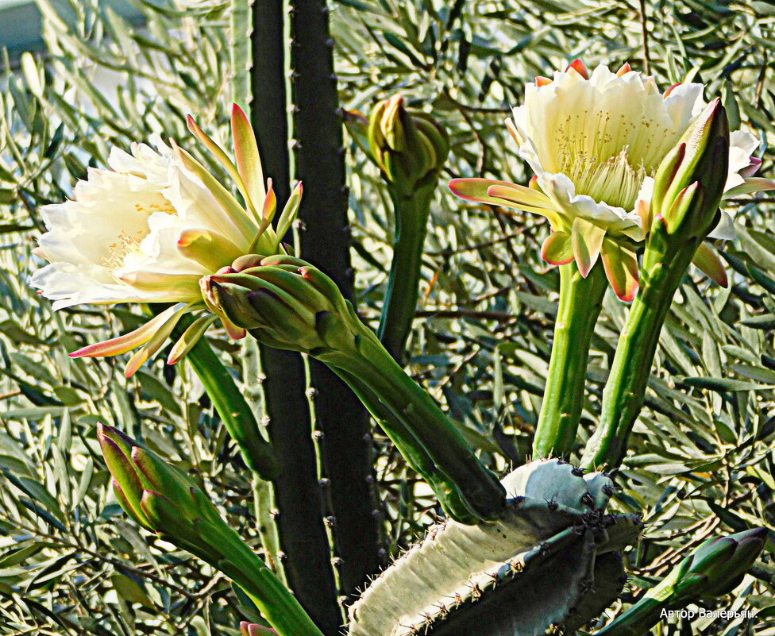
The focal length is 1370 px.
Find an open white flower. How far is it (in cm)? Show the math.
Position in the image: (157, 236)
Edge pixels: (48, 298), (262, 176)
Span in the image = sqrt((262 - 48)**2 + (298 - 176)**2) = 246 px
True span ~ 11.6 cm
Depth = focal length * true span / span in the image = 1370 * 11.6 / 246 = 64.6 cm
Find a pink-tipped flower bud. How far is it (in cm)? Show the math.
Position in the image: (694, 177)
Edge pixels: (676, 236), (718, 99)
Span in the image = sqrt((718 - 676)**2 + (236 - 99)**2) = 143 px
True span ~ 6.4 cm
Depth = focal length * true span / span in the image = 1370 * 6.4 / 143 = 61.3 cm
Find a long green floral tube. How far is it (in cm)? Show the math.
Position in the image: (664, 271)
Edge pixels: (600, 464), (718, 102)
Span in the image = sqrt((718 - 600)**2 + (464 - 102)**2) = 381 px
True span ~ 17.7 cm
Depth = focal length * true span / span in the image = 1370 * 17.7 / 381 = 63.6 cm
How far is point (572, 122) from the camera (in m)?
0.676
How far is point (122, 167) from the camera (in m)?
0.662
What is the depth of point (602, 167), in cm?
68.0
